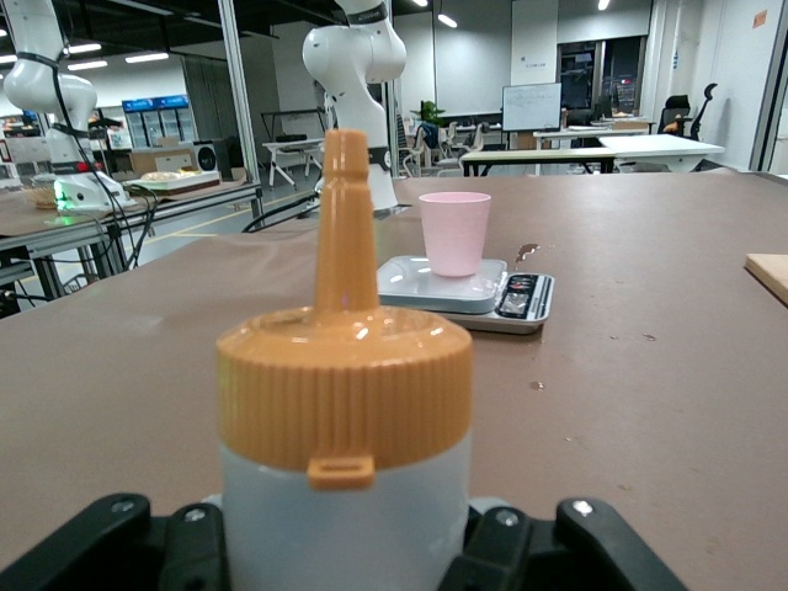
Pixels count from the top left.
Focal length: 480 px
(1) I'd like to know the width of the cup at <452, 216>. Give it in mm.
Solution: 66 millimeters
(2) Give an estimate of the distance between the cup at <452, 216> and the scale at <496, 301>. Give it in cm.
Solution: 9.8 centimeters
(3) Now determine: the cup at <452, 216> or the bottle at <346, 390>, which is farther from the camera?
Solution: the cup
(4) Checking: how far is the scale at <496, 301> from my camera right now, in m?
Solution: 0.490 meters
